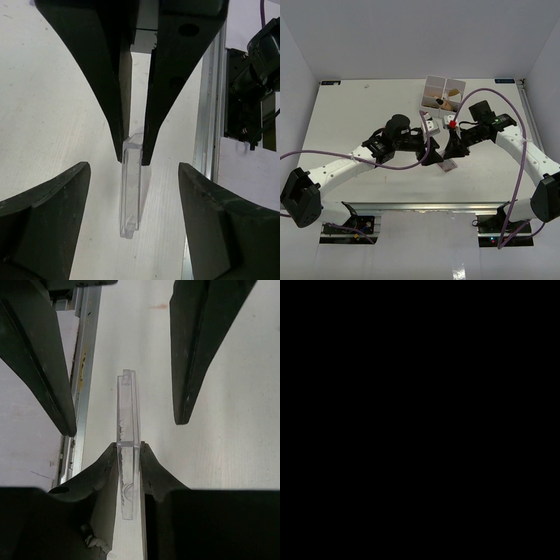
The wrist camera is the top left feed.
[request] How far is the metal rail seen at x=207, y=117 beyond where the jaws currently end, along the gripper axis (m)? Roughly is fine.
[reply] Roughly 0.22 metres.
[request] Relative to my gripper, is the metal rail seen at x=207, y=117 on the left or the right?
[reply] Right.
